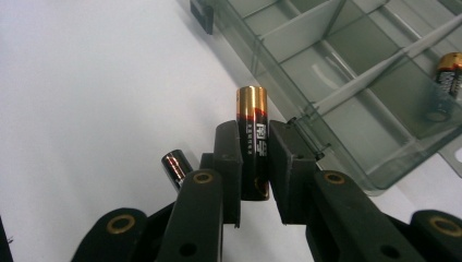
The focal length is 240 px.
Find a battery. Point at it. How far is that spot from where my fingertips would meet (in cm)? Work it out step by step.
Where the fingertips would meet: at (249, 144), depth ≈ 11.2 cm
Battery: at (252, 112), depth ≈ 9.0 cm
Forward = object depth - fingertip depth = 9.0 - 11.2 = -2.2 cm
Right of the fingertips ≈ -0.1 cm
Down from the fingertips ≈ -1.3 cm
Distance = sqrt(forward^2 + right^2 + down^2) = sqrt((-2.2)^2 + (-0.1)^2 + (-1.3)^2) = 2.6 cm
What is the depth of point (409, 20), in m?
0.183
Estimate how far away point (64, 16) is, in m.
0.193
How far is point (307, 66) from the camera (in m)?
0.173
